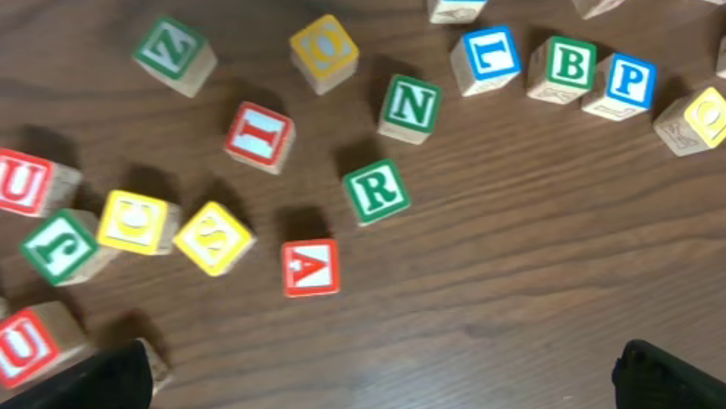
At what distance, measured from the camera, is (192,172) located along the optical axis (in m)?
0.288

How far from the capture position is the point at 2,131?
0.921ft

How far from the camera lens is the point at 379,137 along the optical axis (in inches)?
11.81

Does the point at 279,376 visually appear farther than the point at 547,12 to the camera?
No

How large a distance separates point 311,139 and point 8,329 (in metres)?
0.187

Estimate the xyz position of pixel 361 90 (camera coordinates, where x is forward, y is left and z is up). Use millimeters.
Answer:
(302, 1, 72)

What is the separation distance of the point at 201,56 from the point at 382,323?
0.188 metres

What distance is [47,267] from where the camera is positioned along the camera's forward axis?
0.249 m

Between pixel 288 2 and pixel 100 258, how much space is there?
18.9 centimetres

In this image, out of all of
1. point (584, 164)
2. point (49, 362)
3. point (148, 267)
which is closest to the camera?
point (49, 362)

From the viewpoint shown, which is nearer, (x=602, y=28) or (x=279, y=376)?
(x=279, y=376)

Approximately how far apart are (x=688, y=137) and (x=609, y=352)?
0.485 feet

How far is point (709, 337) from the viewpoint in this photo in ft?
1.012

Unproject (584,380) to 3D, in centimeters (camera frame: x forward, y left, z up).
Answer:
(29.8, -14.1, -11.2)

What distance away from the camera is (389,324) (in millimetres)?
291

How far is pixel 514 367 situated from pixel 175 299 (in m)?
0.209

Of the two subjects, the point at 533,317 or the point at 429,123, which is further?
the point at 533,317

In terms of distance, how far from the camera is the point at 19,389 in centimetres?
26.5

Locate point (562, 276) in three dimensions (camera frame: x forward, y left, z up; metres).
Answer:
(0.303, -0.129, -0.046)

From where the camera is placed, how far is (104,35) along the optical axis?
0.953 ft

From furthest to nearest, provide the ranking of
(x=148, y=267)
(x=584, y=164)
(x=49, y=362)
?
(x=584, y=164) → (x=148, y=267) → (x=49, y=362)

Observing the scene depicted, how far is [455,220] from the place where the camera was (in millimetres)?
300

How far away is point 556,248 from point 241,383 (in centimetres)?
21.2
